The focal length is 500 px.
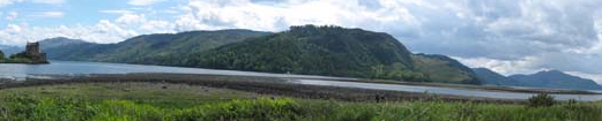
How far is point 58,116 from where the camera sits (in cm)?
989

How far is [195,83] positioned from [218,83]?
12.6ft

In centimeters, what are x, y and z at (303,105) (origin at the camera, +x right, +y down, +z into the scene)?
(7, 123, 1362)

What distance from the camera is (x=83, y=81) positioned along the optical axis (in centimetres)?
6505

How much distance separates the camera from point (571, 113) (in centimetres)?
1116

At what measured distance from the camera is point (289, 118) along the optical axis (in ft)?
37.7

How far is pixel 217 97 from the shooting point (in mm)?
42523

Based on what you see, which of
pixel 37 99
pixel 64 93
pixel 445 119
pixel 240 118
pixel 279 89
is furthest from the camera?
pixel 279 89

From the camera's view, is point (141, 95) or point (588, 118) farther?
point (141, 95)

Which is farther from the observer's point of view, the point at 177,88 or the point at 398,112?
the point at 177,88

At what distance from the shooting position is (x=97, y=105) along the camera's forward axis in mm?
12427

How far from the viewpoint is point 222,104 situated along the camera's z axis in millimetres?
13055

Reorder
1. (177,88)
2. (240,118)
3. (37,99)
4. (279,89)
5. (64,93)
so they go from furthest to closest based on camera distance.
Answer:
(279,89) → (177,88) → (64,93) → (37,99) → (240,118)

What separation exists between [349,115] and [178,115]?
4040 mm

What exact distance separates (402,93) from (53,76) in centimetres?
5552

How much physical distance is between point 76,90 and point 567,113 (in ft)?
134

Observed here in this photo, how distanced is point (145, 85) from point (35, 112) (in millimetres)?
47490

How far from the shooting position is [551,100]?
1578cm

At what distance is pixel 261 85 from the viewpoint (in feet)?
230

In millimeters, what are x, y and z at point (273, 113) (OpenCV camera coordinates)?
(-648, 1257, 11801)

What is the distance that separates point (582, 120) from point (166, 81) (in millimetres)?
67356

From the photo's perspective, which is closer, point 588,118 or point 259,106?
point 588,118

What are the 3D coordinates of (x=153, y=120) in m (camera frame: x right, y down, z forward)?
(-2.46, 1.00, 8.43)
